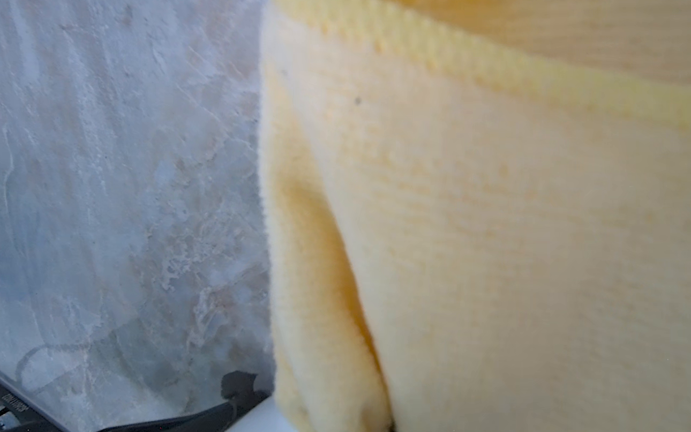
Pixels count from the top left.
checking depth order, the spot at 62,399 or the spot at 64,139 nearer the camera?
the spot at 64,139
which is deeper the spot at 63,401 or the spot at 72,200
the spot at 63,401
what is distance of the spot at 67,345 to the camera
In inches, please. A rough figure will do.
11 inches
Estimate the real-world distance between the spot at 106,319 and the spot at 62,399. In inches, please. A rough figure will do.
6 inches
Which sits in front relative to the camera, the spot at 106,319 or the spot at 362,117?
the spot at 362,117
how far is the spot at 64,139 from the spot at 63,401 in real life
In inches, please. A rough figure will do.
9 inches
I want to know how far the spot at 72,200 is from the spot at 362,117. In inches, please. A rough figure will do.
8 inches
